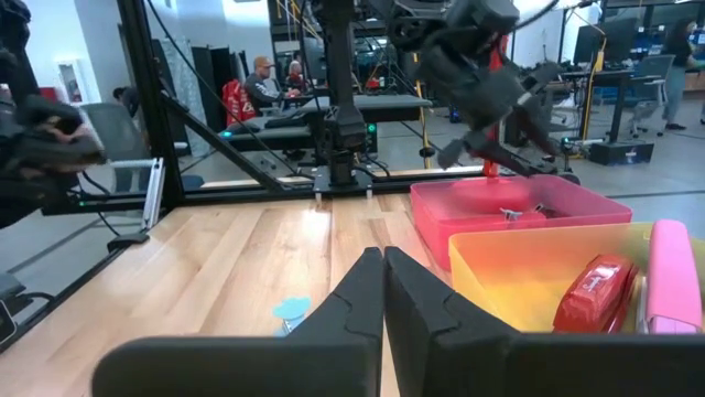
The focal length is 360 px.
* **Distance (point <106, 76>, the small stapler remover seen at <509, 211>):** 4754 mm
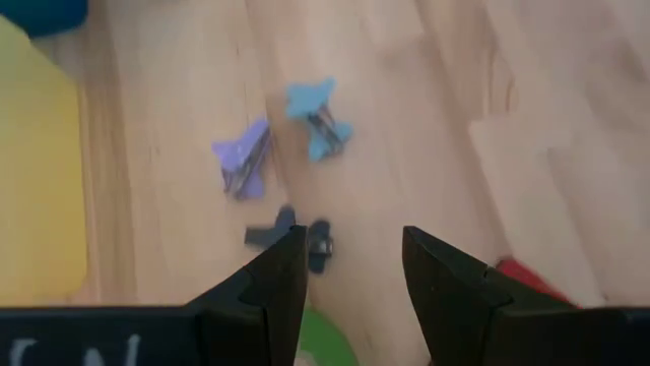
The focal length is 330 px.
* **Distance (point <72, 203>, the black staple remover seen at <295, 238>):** 210 mm
